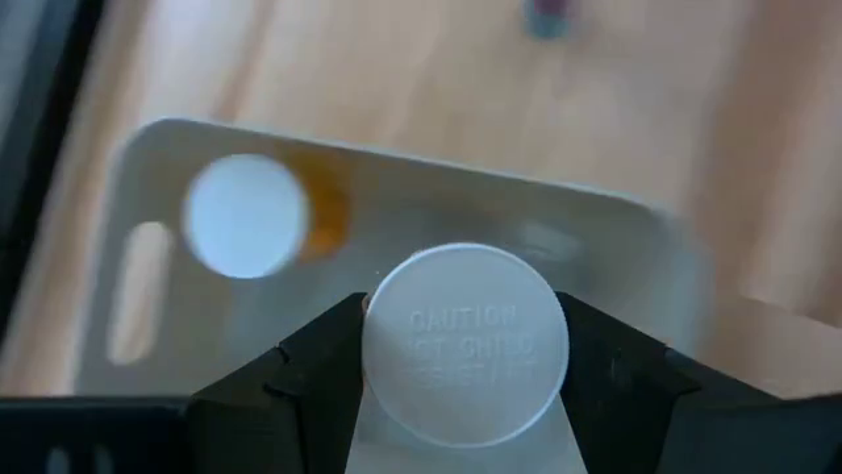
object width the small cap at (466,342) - 0.04 metres
